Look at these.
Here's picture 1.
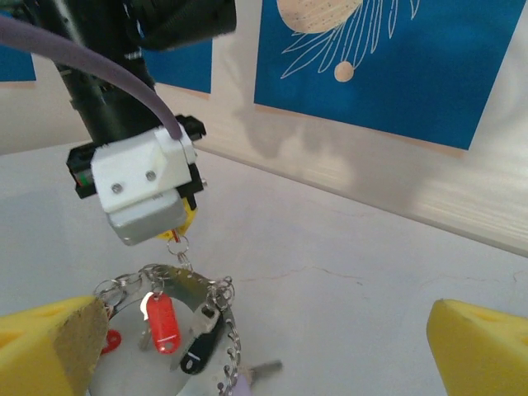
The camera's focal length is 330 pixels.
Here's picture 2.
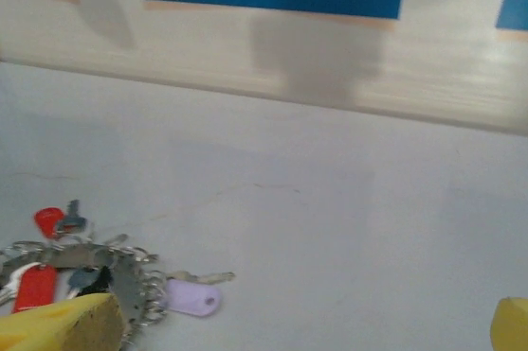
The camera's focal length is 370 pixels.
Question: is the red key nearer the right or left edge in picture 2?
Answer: left

